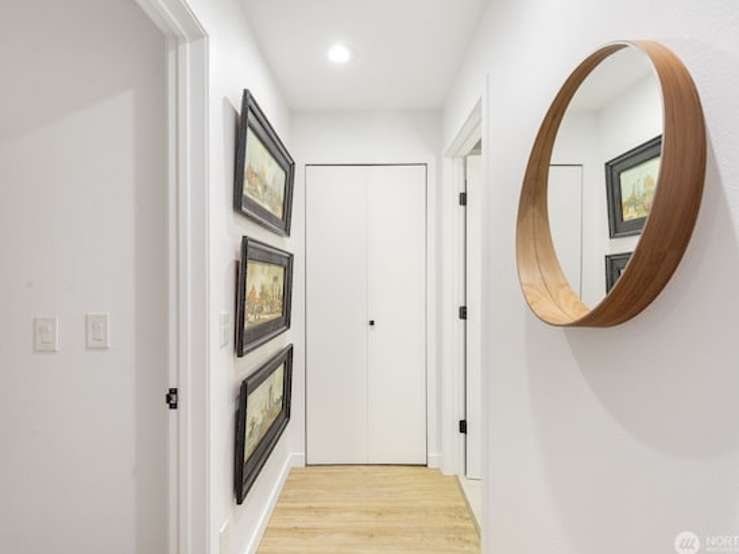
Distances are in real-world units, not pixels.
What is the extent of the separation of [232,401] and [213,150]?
983 millimetres

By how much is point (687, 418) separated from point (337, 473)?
2467 mm

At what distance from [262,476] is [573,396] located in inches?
68.6

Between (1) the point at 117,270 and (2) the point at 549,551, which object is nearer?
(2) the point at 549,551

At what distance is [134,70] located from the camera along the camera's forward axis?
1.41 m

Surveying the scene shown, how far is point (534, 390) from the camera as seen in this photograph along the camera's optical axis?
1254 millimetres

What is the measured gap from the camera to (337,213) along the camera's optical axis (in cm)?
287

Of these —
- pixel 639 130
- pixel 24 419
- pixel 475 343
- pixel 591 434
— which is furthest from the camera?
pixel 475 343

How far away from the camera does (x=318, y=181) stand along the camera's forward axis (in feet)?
9.41

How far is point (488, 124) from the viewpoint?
1.70 m

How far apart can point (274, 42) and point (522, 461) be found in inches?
85.2

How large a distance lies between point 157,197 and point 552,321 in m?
1.31

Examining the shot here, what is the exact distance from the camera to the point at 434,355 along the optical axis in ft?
9.42

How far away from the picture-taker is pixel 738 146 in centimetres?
60

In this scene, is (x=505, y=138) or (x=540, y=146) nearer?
(x=540, y=146)

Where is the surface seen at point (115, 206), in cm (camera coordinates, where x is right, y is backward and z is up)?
(-88, -141, 24)

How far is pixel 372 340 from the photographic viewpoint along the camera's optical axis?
2.89 meters

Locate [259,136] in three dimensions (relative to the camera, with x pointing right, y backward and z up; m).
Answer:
(-0.50, -1.84, 0.64)

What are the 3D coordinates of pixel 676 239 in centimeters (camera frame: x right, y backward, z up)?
(50, -67, 6)

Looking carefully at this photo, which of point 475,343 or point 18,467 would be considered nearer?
point 18,467

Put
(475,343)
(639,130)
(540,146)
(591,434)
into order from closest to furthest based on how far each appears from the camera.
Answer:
(639,130) < (591,434) < (540,146) < (475,343)

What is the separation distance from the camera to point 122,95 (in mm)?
1410

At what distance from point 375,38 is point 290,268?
1.36 meters
